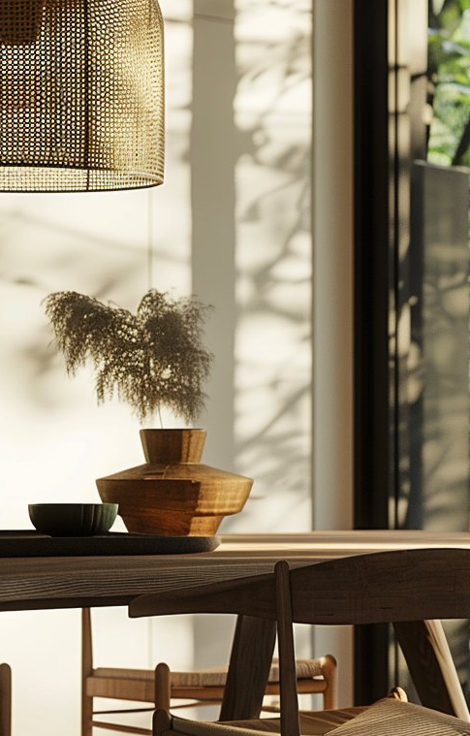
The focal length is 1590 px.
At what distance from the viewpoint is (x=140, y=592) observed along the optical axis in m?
2.70

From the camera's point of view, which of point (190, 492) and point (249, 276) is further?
point (249, 276)

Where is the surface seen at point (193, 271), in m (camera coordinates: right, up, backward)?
(-0.14, 0.32, -5.23)

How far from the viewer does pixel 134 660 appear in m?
5.06

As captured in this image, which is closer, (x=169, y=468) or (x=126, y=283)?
(x=169, y=468)

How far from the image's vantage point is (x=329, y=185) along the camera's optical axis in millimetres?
5562

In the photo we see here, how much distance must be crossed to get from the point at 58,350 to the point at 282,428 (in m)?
0.89

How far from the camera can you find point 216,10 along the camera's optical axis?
5323 millimetres

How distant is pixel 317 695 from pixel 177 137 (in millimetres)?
1984

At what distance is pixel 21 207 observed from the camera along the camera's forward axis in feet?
16.2

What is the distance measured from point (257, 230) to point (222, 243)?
0.15 metres

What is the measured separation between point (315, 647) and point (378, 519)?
0.49 metres

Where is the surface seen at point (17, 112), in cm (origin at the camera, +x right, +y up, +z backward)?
(-40, 47, -297)

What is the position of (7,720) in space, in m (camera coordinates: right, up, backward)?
(-0.50, -0.77, -3.50)

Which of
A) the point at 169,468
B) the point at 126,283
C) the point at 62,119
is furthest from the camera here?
the point at 126,283

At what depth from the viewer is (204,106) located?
529cm

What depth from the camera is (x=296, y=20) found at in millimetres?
5501

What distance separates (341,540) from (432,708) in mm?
489

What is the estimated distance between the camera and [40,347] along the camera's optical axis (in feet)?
16.2

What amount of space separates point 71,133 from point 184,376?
1114 mm

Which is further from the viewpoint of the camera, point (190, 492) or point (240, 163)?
point (240, 163)

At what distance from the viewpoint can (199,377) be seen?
4.03m

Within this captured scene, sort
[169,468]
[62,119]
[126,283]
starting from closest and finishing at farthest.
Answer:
1. [62,119]
2. [169,468]
3. [126,283]
